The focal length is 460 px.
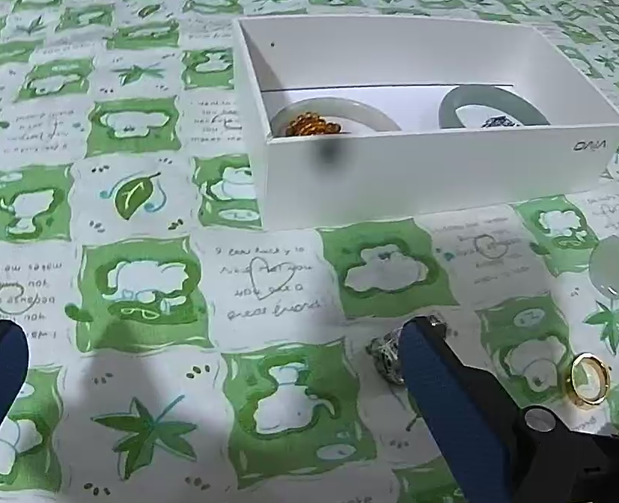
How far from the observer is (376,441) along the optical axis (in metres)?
0.133

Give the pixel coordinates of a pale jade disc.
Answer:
(611, 266)

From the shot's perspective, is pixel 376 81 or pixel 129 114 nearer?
pixel 129 114

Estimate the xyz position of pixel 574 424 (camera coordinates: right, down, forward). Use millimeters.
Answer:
(100, 65, 141)

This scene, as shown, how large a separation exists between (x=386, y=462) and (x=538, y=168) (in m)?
0.137

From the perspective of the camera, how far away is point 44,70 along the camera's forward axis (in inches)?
8.69

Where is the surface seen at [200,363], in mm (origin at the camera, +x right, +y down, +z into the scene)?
(-33, 36, 140)

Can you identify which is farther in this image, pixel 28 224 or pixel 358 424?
pixel 28 224

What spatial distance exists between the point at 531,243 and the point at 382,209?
2.84 inches

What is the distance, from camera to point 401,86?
0.246 metres

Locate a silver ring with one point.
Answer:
[389, 352]

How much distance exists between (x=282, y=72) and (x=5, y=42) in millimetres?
202

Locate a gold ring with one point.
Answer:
(587, 380)

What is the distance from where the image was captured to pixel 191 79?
22.7 centimetres

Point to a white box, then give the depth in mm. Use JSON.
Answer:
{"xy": [430, 163], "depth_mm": 166}

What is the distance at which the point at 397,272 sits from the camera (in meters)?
0.171

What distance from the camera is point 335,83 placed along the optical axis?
0.236m

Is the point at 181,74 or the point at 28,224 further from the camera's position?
the point at 181,74

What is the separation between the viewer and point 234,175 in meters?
0.190

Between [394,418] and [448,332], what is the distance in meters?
0.038

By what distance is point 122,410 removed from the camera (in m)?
0.126
